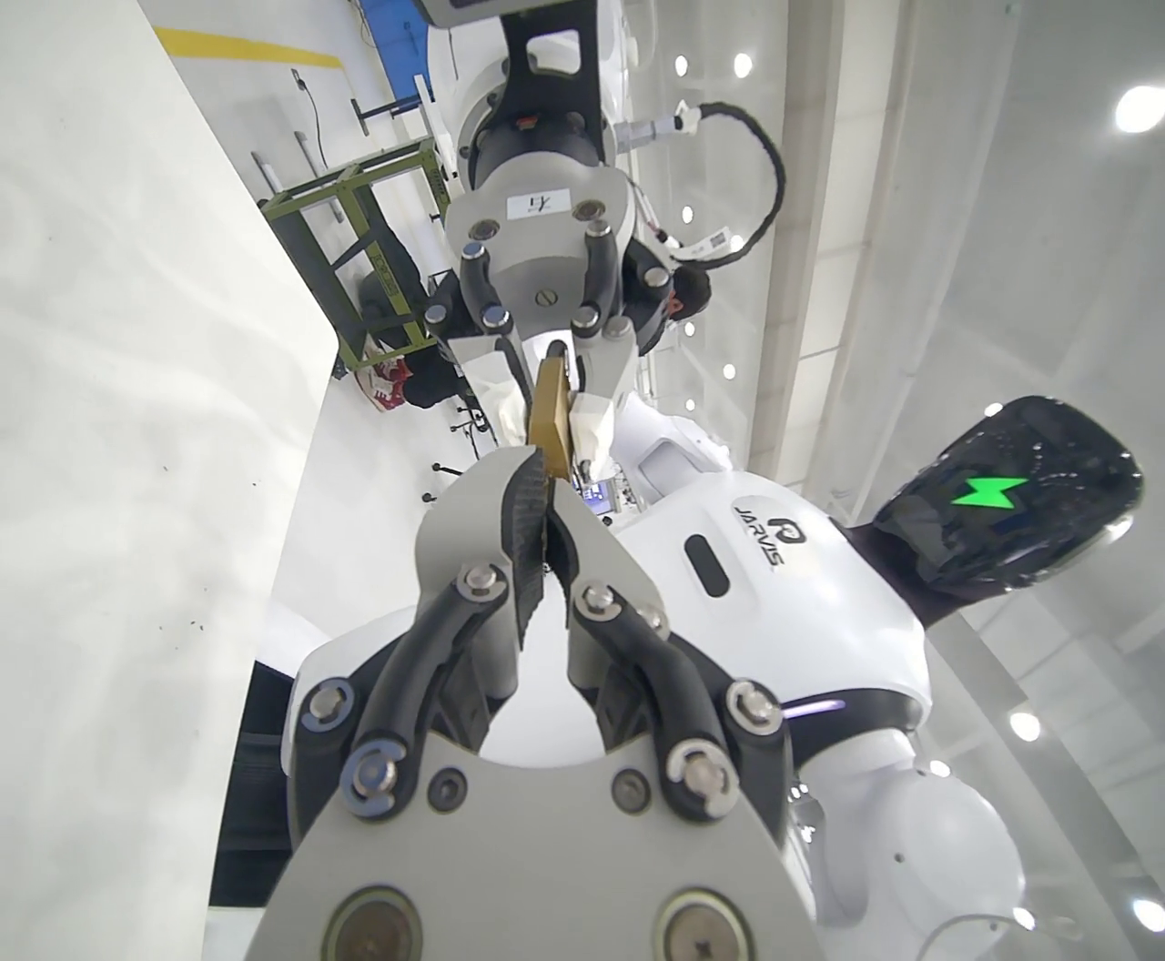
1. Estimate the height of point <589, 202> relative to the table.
Measured up from the table, point <589, 202> is at 33.7 centimeters.
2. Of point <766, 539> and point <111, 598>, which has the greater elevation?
Of point <766, 539> and point <111, 598>, point <766, 539> is higher.
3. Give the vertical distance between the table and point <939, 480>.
Measured up from the table, point <939, 480> is at 67.4 centimeters.
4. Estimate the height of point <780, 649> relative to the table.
Relative to the table, the height of point <780, 649> is 42.3 centimeters.
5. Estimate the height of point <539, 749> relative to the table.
Relative to the table, the height of point <539, 749> is 20.4 centimeters.
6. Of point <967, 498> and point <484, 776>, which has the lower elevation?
Of point <967, 498> and point <484, 776>, point <484, 776> is lower.
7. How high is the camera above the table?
The lens's height over the table is 29.9 centimeters.
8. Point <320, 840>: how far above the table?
Measured up from the table, point <320, 840> is at 25.5 centimeters.
